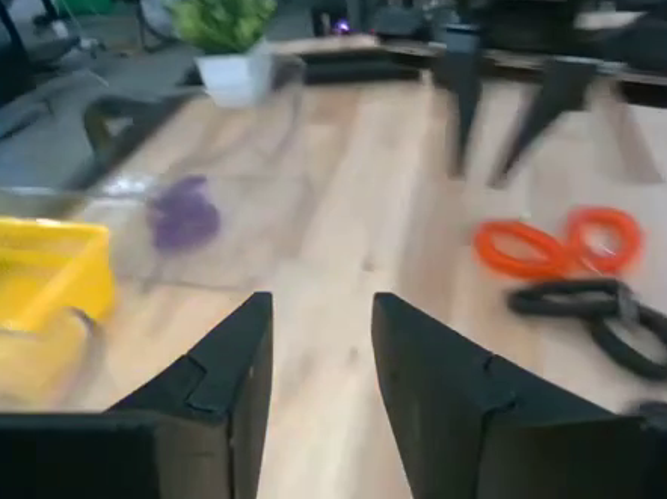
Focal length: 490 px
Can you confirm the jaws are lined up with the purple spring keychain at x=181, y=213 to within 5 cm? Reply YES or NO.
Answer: NO
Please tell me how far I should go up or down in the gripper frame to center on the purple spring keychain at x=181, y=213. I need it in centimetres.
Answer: Move 7.1 cm down.
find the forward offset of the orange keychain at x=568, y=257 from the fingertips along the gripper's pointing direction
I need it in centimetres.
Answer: About 18.6 cm, forward only.
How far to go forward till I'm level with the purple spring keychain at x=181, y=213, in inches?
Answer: That'd be 11.8 in.
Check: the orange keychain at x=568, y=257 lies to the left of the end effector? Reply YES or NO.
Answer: NO
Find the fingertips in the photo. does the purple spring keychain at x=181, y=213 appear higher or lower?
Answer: In the photo, the purple spring keychain at x=181, y=213 appears higher than the fingertips.
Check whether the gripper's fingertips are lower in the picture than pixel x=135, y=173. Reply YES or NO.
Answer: YES.
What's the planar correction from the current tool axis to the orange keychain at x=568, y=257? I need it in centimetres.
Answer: Move 17.0 cm right and 6.4 cm down.
